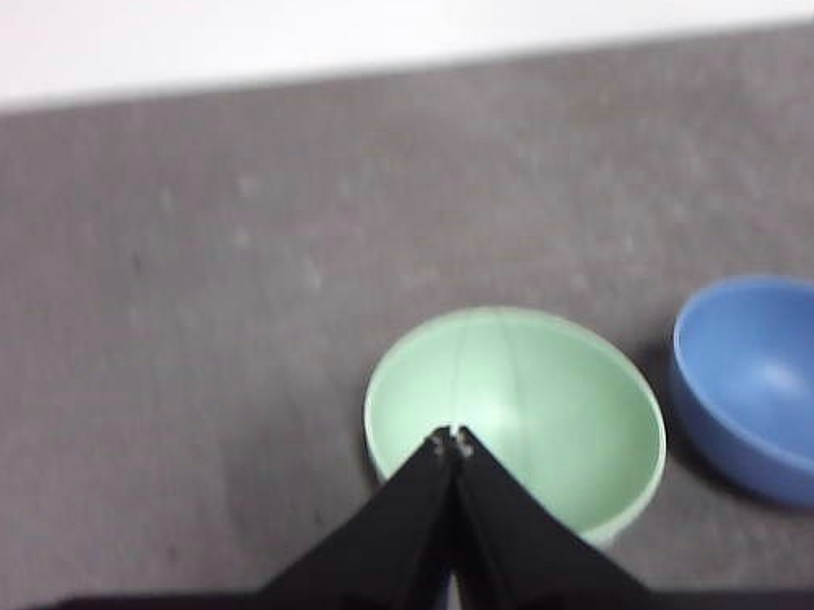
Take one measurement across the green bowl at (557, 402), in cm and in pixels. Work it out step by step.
Actual size ≈ 14.9 cm
Edge pixels: (377, 369), (663, 457)
Size in pixels = √((663 − 377)² + (457 − 369)²) = 299 px
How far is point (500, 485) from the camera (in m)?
0.106
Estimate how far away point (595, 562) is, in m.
0.085
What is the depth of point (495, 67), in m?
0.840
